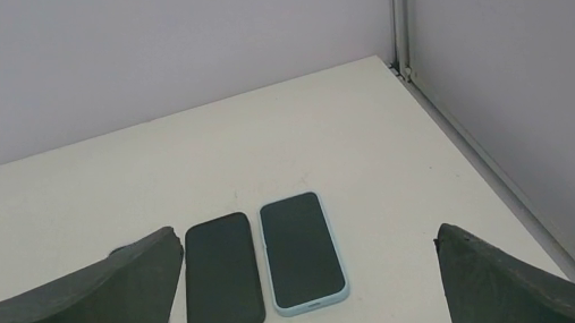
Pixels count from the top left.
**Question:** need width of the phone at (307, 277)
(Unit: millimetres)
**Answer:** 71 millimeters

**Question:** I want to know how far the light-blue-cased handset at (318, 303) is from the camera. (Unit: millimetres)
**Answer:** 412 millimeters

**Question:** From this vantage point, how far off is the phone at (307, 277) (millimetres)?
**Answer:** 431 millimeters

